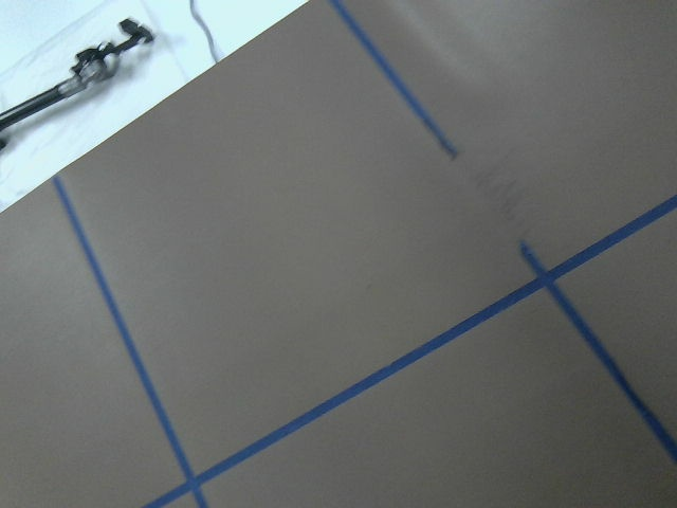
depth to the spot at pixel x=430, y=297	0.47 meters
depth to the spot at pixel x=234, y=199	0.53 meters
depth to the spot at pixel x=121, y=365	0.52 meters
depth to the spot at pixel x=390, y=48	0.52 meters
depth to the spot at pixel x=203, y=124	0.55 meters
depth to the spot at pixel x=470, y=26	0.51 meters
